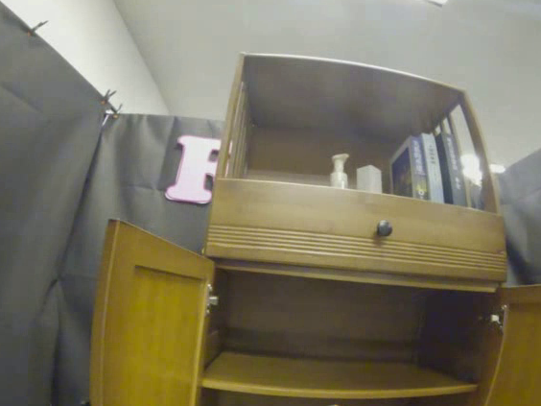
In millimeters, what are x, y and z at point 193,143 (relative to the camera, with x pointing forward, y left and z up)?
(1141, 288, 268)

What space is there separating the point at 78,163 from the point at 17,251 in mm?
426

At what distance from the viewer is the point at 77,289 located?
2.623 ft

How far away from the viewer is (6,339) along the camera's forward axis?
662mm

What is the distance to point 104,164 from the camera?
0.982 meters

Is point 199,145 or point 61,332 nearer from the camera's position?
point 61,332

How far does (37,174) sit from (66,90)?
0.514 m

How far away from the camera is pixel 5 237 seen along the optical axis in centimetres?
81.2

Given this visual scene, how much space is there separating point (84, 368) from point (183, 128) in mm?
1059

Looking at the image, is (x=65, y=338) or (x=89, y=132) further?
(x=89, y=132)

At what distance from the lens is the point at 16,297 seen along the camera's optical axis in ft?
2.413

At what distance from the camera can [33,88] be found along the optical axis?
94.8cm

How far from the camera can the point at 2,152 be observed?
0.826 meters

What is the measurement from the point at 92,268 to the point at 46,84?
99.4 centimetres

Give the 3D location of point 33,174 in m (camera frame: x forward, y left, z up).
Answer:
(0.923, 0.891, 0.182)

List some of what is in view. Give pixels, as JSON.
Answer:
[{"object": "books", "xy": [431, 168]}]

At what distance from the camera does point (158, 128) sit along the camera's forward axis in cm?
109.7
